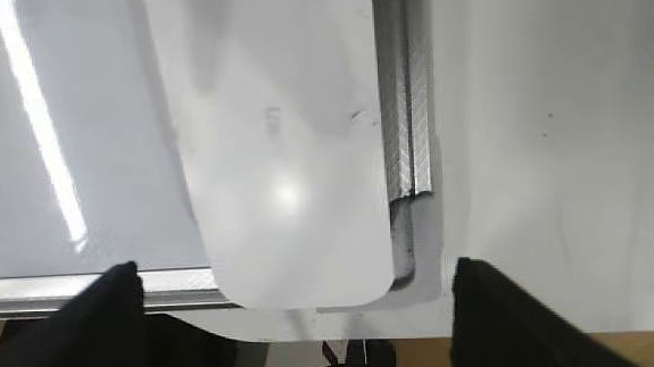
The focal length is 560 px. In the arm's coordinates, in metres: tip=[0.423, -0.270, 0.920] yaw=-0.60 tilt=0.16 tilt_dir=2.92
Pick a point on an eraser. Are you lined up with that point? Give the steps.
Eraser: pixel (276, 123)
Spot straight below the gripper: (318, 177)
Error right in the image ≈ -0.013 m
Error up in the image ≈ 0.017 m
Image right, in the arm's axes = (cos(yaw), sin(yaw)) = (cos(-0.60), sin(-0.60)) = (0.825, -0.565)
Image up, in the arm's axes = (-sin(yaw), cos(yaw)) = (0.565, 0.825)
Move = error right × image right + error up × image up = -0.013 × (0.825, -0.565) + 0.017 × (0.565, 0.825) = (-0.001, 0.021) m
Goal = tip + move = (0.423, -0.270) + (-0.001, 0.021) = (0.422, -0.249) m
Distance to move = √((-0.001)² + 0.021²) = 0.021 m
Lined up (within 0.02 m)? 0.021 ≥ 0.02, so no
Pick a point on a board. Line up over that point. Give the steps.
Board: pixel (49, 100)
Spot straight below the gripper: (318, 177)
Error right in the image ≈ -0.101 m
Error up in the image ≈ 0.010 m
Image right, in the arm's axes = (cos(yaw), sin(yaw)) = (cos(-0.60), sin(-0.60)) = (0.825, -0.565)
Image up, in the arm's axes = (-sin(yaw), cos(yaw)) = (0.565, 0.825)
Move = error right × image right + error up × image up = -0.101 × (0.825, -0.565) + 0.010 × (0.565, 0.825) = (-0.078, 0.065) m
Goal = tip + move = (0.423, -0.270) + (-0.078, 0.065) = (0.345, -0.205) m
Distance to move = √((-0.078)² + 0.065²) = 0.102 m
Lined up before the move (within 0.02 m)? 0.102 ≥ 0.02, so no
